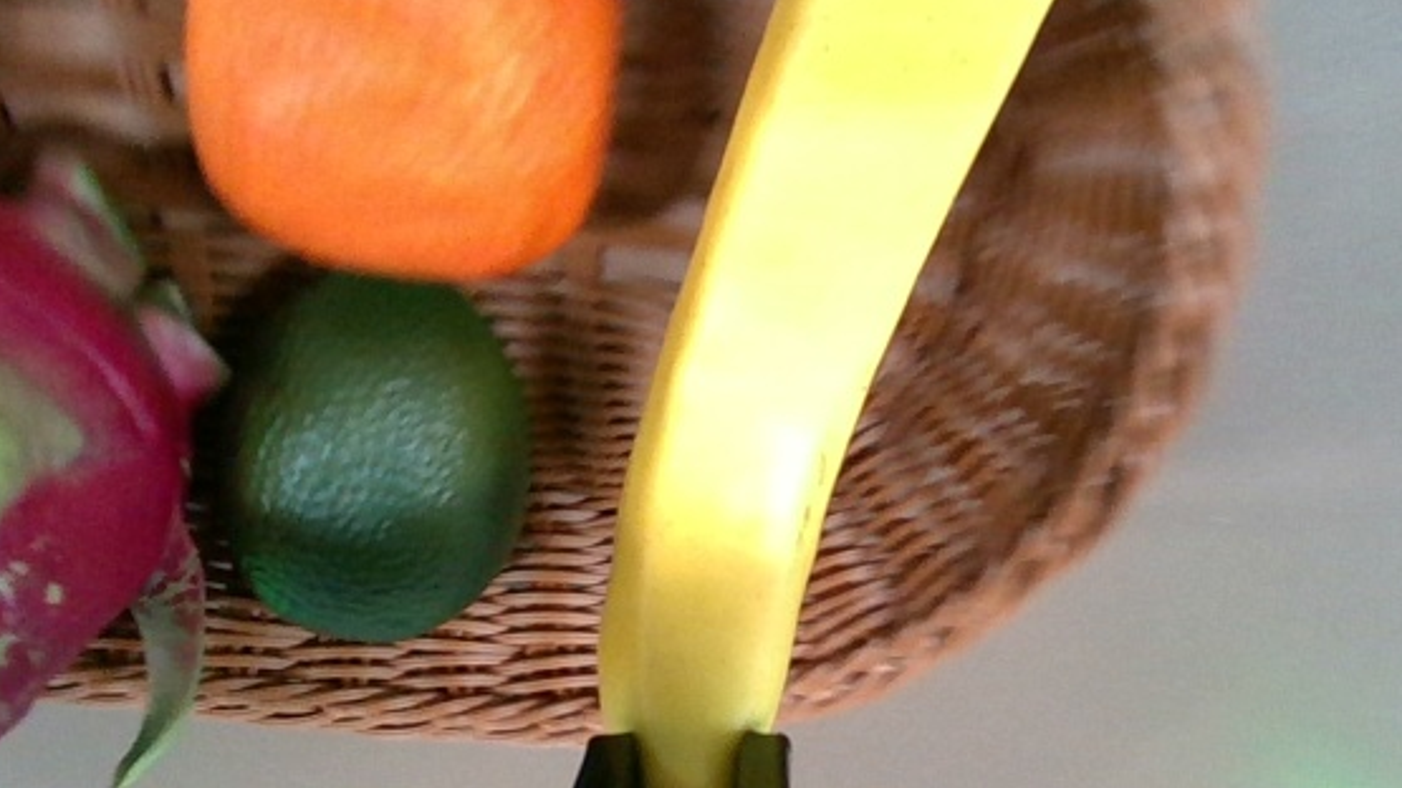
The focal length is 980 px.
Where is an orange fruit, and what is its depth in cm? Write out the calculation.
Pixel: (405, 21)
Endpoints: (186, 40), (612, 87)
Apparent size = sqrt((612 - 186)^2 + (87 - 40)^2) = 429 px
True size: about 6.8 cm
Distance from the camera = focal length * true size / apparent size = 980 * 6.8 / 429 = 15.5 cm
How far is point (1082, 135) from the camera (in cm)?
19.6
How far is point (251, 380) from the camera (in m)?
0.20
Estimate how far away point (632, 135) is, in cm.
21.5
